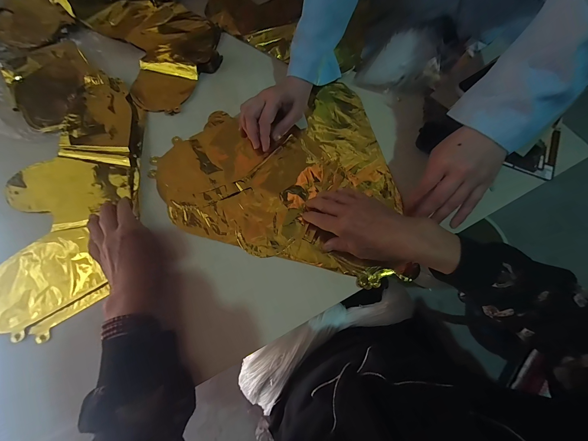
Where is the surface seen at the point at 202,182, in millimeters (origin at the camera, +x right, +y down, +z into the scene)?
(-155, -64, 433)

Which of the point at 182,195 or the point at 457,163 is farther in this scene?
the point at 182,195

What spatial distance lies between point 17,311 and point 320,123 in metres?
0.545

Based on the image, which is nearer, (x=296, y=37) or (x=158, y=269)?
(x=158, y=269)

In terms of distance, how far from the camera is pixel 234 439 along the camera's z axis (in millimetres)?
979

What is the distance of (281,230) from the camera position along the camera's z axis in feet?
1.302

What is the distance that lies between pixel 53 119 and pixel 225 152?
0.338m

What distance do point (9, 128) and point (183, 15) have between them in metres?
0.410

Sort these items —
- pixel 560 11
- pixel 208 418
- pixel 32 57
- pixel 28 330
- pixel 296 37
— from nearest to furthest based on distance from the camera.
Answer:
pixel 560 11, pixel 28 330, pixel 296 37, pixel 32 57, pixel 208 418

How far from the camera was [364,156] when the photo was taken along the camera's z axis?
1.453 ft

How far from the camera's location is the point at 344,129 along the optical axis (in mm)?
470

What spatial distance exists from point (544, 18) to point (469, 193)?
0.666 feet

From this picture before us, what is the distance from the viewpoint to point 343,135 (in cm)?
46.8

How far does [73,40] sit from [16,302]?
0.534 meters

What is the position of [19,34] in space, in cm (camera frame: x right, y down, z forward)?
(-56.9, -38.6, 53.0)

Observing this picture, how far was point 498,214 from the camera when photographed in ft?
3.663

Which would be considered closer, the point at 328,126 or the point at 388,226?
the point at 388,226

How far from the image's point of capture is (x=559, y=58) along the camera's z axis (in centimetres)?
26.8

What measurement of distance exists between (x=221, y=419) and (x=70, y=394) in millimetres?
845

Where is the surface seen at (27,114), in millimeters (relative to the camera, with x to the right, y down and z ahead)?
(-498, -198, 476)

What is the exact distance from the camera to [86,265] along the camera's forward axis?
38.8 cm

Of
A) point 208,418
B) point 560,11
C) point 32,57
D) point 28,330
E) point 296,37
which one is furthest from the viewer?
point 208,418

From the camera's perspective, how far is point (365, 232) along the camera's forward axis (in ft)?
1.049
